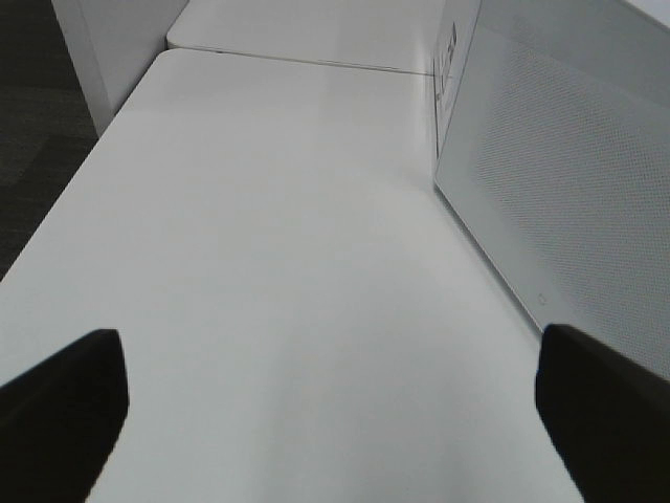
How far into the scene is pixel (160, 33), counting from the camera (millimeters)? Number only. 590
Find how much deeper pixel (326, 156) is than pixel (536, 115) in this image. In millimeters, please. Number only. 167
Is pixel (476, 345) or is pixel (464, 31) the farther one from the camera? pixel (464, 31)
